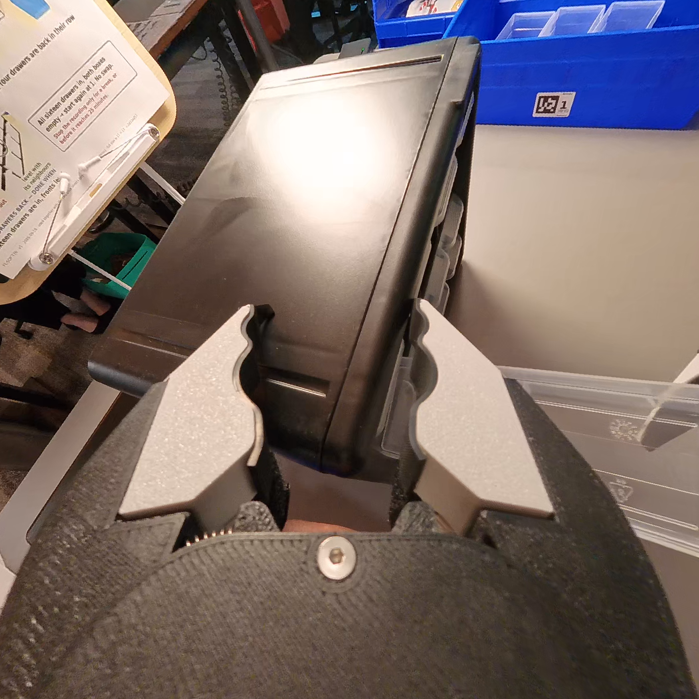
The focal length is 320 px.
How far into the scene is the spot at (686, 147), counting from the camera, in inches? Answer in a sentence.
It's 14.3 inches away.
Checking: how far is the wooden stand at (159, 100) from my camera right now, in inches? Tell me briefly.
14.7 inches, roughly.
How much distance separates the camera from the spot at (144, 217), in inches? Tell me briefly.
About 81.4 inches.
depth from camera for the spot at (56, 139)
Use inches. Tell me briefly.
Roughly 12.3 inches from the viewpoint.
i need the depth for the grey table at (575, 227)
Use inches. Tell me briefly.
Estimated at 14.2 inches.
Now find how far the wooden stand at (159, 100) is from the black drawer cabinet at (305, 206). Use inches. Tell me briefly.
Around 14.6 inches.
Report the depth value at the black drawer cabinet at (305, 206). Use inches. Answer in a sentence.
I'd estimate 6.7 inches.
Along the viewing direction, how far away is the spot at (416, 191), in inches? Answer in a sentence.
It's 6.1 inches away.
